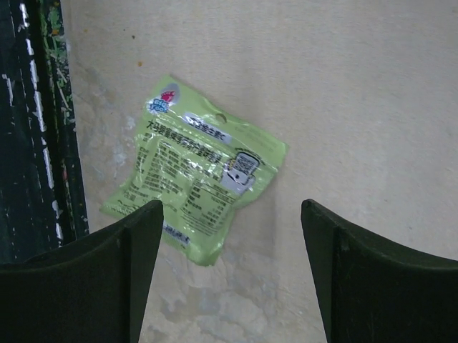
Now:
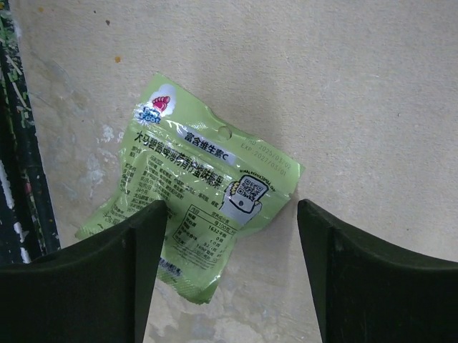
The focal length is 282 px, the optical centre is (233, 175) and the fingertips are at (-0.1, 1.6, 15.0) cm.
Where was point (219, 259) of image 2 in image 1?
[221, 226]
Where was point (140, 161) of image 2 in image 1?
[152, 144]
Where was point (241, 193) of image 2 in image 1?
[237, 168]
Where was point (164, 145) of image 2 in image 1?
[171, 130]
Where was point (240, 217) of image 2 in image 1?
[237, 188]
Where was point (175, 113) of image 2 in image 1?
[180, 103]
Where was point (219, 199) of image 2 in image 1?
[218, 174]
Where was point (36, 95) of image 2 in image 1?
[77, 94]
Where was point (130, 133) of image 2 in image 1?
[143, 121]
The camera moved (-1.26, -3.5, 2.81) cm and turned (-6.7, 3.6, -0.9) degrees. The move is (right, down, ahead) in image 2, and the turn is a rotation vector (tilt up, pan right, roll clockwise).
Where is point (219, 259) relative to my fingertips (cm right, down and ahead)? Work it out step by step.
In image 1: (221, 226)
Lens distortion: small
Without the rotation = (221, 226) rotated by (6.7, -3.6, 0.9) degrees = (203, 192)
Parallax in y = 192 - 259 = -67 px
Pixels from centre = 192 - 175 = 17 px
Depth = (focal length * move down - pixels from centre * move ahead) / parallax = (282 * (-3.5) - 17 * 2.81) / (-67) = (-987 - 47.77) / (-67) = -1034.77 / (-67) = 15.4 cm
Right of the camera = (x - centre x) * depth / focal length = (219 - 233) * 15.4 / 282 = -0.8 cm
Down from the camera = (y - centre y) * depth / focal length = (259 - 175) * 15.4 / 282 = 4.6 cm
From the fingertips = (right, down, depth) - fingertips = (-0.8, 4.6, 15.4) - (-0.1, 1.6, 15.0) = (-0.7, 3.0, 0.4) cm
Between the fingers? no
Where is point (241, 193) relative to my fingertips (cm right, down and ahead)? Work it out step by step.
In image 1: (237, 168)
Lens distortion: small
Without the rotation = (237, 168) rotated by (6.7, -3.6, 0.9) degrees = (220, 135)
Parallax in y = 135 - 193 = -58 px
Pixels from centre = 135 - 175 = -40 px
Depth = (focal length * move down - pixels from centre * move ahead) / parallax = (282 * (-3.5) - (-40) * 2.81) / (-58) = (-987 - (-112.4)) / (-58) = -874.6 / (-58) = 15.1 cm
Right of the camera = (x - centre x) * depth / focal length = (241 - 233) * 15.1 / 282 = 0.4 cm
Down from the camera = (y - centre y) * depth / focal length = (193 - 175) * 15.1 / 282 = 1.0 cm
From the fingertips = (right, down, depth) - fingertips = (0.4, 1.0, 15.1) - (-0.1, 1.6, 15.0) = (0.5, -0.6, 0.1) cm
Between the fingers? maybe
